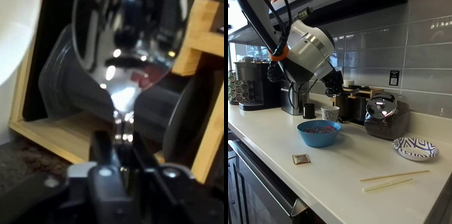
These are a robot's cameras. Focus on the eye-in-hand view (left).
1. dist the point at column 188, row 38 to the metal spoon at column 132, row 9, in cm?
11.6 cm
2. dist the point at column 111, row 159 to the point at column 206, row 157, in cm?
13.9 cm
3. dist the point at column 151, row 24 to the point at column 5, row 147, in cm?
25.2 cm
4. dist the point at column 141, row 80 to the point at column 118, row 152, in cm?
3.1 cm
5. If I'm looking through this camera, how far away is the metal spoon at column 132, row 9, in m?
0.145 m
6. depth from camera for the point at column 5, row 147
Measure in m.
0.362 m
